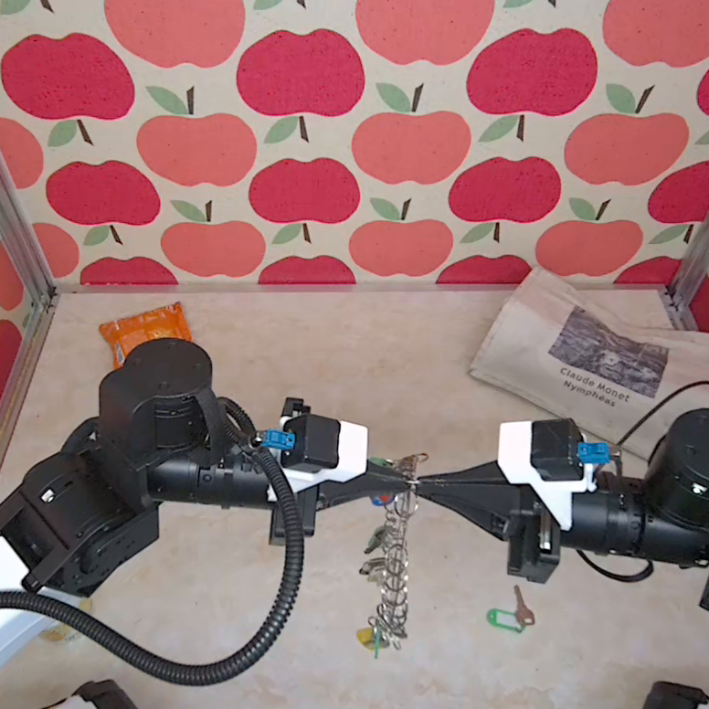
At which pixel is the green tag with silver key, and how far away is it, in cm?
(516, 620), 85.0 cm
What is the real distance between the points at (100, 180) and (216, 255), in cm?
23.6
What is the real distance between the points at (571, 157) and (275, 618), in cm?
97.0
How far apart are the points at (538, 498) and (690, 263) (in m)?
0.959
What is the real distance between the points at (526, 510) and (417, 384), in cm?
64.5
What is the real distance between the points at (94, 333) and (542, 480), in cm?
93.1
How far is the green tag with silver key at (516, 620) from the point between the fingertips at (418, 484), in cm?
44.7
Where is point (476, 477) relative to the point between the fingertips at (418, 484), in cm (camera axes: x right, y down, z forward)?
3.8, -1.0, -2.6
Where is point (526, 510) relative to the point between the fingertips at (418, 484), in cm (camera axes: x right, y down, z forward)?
6.7, 0.7, -5.2
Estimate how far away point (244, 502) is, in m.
0.484
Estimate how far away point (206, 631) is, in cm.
85.3
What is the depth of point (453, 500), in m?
0.513
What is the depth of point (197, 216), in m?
1.171
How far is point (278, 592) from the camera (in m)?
0.340
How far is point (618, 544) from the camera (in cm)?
46.3
